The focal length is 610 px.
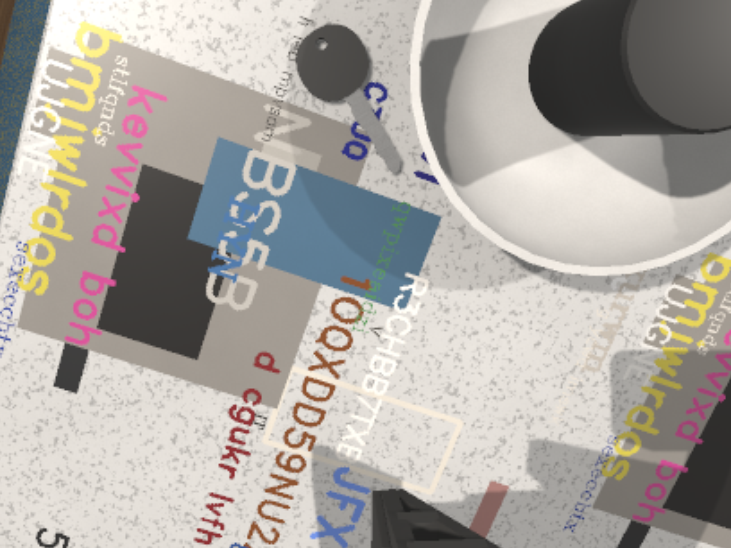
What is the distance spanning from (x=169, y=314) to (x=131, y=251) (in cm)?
2.8

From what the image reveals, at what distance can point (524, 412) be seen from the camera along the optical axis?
255 millimetres

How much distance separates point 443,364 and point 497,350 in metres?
0.022

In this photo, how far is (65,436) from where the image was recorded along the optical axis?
24.3 centimetres

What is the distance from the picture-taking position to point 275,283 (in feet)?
0.773

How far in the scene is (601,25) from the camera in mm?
165

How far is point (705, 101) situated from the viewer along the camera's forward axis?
158mm

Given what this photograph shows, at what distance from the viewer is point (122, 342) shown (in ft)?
0.774

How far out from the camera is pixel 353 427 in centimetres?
25.1

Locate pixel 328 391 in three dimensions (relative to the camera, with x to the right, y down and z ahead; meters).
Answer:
(-0.015, 0.048, 0.247)

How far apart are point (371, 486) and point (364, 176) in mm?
130

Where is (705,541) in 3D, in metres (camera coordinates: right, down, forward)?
(0.150, 0.119, 0.275)

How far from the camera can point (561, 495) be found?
265mm
